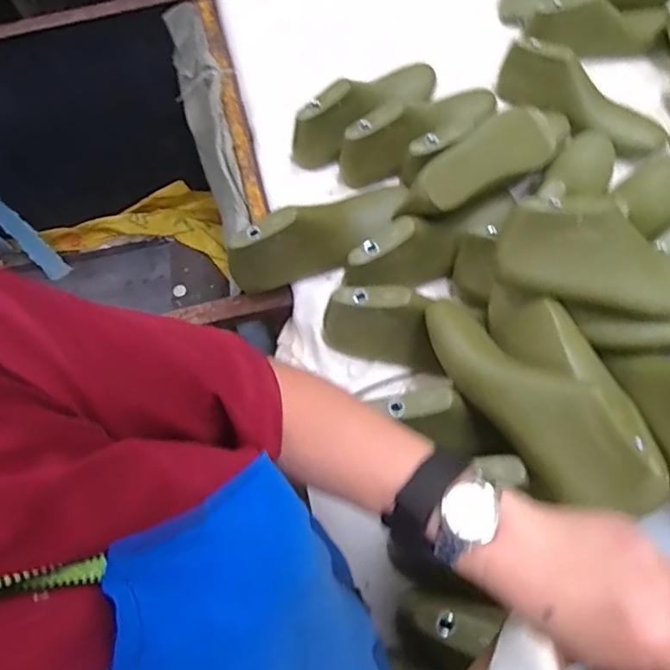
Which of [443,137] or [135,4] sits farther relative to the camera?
[135,4]

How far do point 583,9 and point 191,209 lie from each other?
961mm

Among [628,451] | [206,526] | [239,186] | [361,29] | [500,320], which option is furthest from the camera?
[361,29]

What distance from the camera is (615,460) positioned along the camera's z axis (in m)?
0.424

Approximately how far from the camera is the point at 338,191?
71.3 centimetres

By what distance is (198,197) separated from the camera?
1.378 meters

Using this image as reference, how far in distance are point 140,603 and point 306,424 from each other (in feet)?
0.573

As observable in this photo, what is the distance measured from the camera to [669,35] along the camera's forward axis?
807 millimetres

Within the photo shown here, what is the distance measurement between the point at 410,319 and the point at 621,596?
350 millimetres

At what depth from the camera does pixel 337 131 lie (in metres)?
0.727

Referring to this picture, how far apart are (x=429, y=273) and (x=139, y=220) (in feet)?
3.087

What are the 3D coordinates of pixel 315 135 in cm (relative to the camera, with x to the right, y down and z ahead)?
(-2.6, -26.8, 71.8)

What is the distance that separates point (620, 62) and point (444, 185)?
450 mm

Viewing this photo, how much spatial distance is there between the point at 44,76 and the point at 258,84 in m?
0.954

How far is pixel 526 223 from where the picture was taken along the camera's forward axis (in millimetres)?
498

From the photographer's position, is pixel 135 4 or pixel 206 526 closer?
pixel 206 526

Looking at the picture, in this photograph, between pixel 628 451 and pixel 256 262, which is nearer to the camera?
pixel 628 451

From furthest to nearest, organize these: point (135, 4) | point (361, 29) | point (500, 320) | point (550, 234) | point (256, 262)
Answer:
point (361, 29) → point (135, 4) → point (256, 262) → point (500, 320) → point (550, 234)

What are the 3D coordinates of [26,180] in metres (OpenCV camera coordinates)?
(-0.668, -0.335, 1.156)

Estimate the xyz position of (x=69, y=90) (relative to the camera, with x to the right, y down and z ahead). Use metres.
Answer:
(-0.506, -0.466, 1.018)

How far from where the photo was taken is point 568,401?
45.4cm

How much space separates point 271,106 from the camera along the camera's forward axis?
1854 mm

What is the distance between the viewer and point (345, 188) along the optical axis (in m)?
0.718
